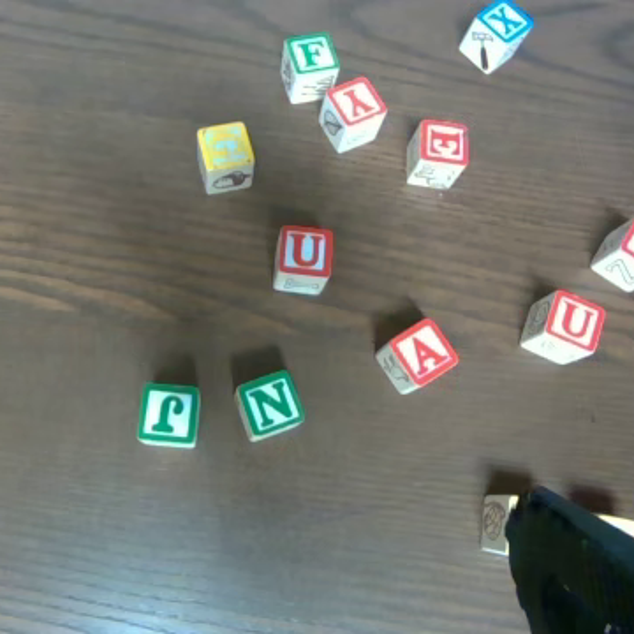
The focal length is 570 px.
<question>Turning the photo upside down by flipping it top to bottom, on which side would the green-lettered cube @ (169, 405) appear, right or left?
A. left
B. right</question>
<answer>A</answer>
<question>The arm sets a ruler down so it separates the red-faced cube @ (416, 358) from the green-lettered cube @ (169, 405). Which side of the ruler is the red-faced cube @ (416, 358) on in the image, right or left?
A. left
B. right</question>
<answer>B</answer>
